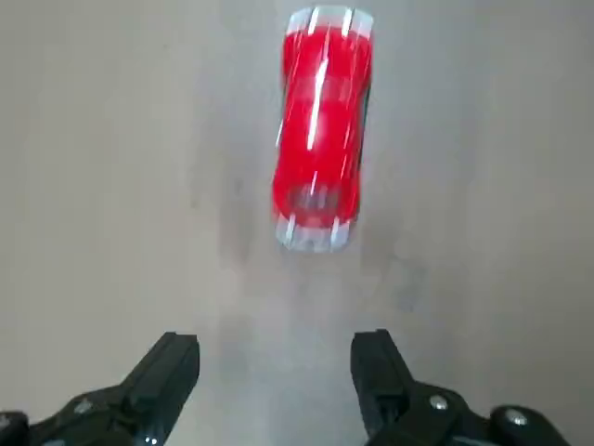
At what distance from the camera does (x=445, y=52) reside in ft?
0.624

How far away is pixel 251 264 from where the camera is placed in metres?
0.215

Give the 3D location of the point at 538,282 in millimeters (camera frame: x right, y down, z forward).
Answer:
(134, 31, 200)

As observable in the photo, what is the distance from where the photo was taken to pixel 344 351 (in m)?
0.216

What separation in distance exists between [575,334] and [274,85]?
0.724 ft

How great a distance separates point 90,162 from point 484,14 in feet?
0.778

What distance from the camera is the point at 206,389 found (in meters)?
0.228

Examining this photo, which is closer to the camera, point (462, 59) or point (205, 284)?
point (462, 59)

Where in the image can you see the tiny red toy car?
(323, 129)

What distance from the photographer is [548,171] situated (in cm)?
19.2

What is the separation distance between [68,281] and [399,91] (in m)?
0.232

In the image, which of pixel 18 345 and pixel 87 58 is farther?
pixel 18 345

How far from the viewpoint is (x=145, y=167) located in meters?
0.214

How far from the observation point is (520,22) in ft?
0.606

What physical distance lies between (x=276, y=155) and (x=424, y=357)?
147 mm

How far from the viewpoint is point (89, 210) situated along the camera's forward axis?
22.1 centimetres

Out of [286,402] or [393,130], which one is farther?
[286,402]

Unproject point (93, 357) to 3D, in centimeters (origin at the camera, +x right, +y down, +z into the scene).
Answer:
(-13.5, 8.5, 23.3)
